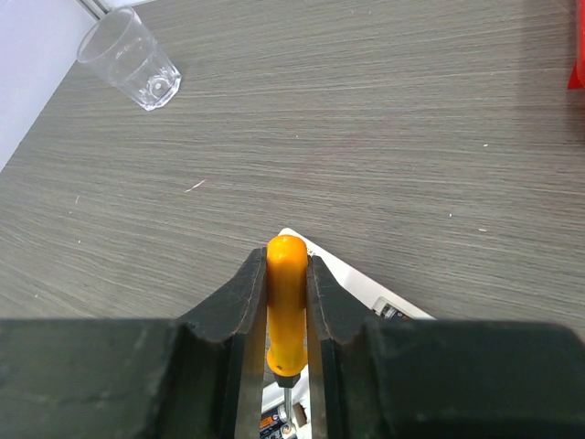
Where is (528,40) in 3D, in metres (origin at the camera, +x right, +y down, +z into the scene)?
(0.177, -0.135, 0.267)

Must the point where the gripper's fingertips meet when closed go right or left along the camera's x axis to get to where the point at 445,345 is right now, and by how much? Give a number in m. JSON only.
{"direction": "right", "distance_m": 0.016}

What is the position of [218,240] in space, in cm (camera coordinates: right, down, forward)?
(-6.6, 1.8, 31.2)

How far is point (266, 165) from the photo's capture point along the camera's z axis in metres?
0.325

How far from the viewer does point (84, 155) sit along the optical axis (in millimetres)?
472

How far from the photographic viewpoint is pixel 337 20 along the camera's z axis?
371 mm

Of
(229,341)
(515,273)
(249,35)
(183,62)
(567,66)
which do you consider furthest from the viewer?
(183,62)

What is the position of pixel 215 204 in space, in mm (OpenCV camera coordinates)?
(-73, -14, 331)

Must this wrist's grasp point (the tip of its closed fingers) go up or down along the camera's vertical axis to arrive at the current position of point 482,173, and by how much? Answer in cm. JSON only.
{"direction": "up", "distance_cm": 4.9}

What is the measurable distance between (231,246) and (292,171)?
0.083 meters

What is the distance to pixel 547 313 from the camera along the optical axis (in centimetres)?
19.3

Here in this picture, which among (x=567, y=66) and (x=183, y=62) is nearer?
(x=567, y=66)

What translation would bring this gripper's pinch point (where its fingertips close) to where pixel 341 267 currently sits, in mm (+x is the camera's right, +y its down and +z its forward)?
(33, 13, 82)

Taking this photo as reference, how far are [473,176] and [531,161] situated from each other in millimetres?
35

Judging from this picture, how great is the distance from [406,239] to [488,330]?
21.8 cm

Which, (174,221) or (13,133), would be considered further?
(13,133)

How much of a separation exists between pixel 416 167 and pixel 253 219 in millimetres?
137

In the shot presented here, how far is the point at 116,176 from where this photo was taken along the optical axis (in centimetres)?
41.9

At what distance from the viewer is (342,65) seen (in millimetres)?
340

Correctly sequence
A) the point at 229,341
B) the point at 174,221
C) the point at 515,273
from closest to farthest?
the point at 229,341 → the point at 515,273 → the point at 174,221

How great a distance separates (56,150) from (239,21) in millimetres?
318

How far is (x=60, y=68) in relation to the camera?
66.1 cm

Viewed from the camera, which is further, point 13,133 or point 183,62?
point 13,133

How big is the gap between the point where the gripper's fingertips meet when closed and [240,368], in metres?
0.087

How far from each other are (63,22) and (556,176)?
0.805 metres

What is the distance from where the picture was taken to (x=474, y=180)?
0.240 m

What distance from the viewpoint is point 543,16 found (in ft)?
0.889
